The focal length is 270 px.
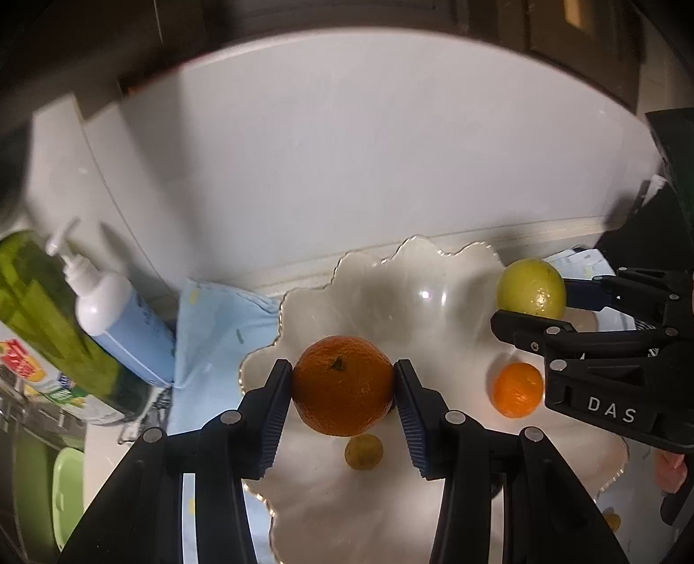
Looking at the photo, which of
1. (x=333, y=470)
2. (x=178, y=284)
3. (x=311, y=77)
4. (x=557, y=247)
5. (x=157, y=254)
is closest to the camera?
(x=311, y=77)

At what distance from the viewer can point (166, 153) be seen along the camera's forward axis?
0.482 ft

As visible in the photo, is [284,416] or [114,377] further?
[114,377]

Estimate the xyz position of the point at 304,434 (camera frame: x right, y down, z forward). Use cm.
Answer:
(-3.0, 10.9, 17.3)

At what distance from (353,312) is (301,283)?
0.061 meters

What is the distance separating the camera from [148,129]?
0.424 ft

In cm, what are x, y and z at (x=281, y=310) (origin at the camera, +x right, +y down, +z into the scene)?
(-4.8, 2.0, 19.7)

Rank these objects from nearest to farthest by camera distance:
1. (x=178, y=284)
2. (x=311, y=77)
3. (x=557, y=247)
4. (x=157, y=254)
(x=311, y=77) → (x=157, y=254) → (x=178, y=284) → (x=557, y=247)

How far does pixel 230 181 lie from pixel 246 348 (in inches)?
6.08

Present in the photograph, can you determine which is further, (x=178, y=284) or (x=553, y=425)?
(x=178, y=284)

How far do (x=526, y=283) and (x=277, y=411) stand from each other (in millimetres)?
141

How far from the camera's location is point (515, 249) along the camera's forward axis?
0.277m

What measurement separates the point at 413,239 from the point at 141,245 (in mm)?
246

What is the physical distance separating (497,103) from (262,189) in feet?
0.672

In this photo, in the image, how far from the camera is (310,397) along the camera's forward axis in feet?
0.328

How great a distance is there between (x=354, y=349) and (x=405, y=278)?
143mm

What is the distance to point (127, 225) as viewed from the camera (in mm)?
172

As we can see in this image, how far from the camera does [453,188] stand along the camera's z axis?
224mm

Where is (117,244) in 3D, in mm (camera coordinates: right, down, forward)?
(-204, -37, 179)

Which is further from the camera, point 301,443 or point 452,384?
point 452,384

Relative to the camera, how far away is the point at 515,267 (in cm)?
14.1

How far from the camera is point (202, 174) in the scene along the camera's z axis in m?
0.168

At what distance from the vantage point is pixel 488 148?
197 millimetres
